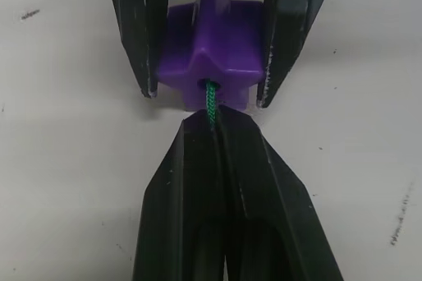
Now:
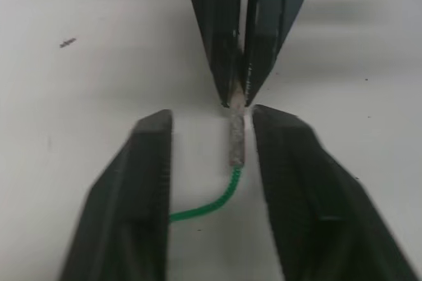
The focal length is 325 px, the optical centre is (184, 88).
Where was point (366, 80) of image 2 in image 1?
[335, 53]
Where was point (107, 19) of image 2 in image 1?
out of view
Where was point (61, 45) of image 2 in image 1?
[22, 17]
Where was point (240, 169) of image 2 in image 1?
moved
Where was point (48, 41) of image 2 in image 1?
[10, 13]
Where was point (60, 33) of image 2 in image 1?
[23, 5]
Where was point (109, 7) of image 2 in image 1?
out of view
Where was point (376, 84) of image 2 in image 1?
[345, 57]
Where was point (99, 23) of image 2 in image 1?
out of view
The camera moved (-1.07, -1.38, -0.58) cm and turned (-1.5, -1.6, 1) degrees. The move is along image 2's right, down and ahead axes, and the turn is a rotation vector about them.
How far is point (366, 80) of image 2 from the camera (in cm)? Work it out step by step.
In image 1: (335, 53)
Lens distortion: small
Corrected for the turn = (335, 53) rotated by (1.5, 1.6, -1) degrees = (346, 41)
Parallax in y = 41 - 80 = -39 px
Pixels from centre = 41 - 88 = -47 px
Depth = (focal length × move down - pixels from centre × move ahead) / parallax = (325 × (-1.38) - (-47) × (-0.58)) / (-39) = (-448.5 - 27.26) / (-39) = -475.76 / (-39) = 12.2 cm
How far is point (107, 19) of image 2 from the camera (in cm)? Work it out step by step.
In image 1: out of view, so can't triangulate
Depth by eye ≈ 14.8 cm
